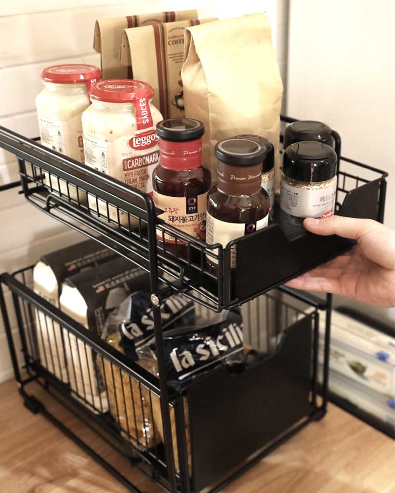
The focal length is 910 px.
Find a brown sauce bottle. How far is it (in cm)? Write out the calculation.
Pixel: (181, 184)
Edge pixels: (180, 118), (182, 256)
Span in the image = sqrt((182 - 180)^2 + (256 - 118)^2) = 138 px
Physical span ≈ 14.3 cm
Depth = focal length * physical span / span in the image = 910 * 14.3 / 138 = 94.3 cm
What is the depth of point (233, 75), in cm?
98.9
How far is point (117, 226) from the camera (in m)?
1.009
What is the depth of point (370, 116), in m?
1.196
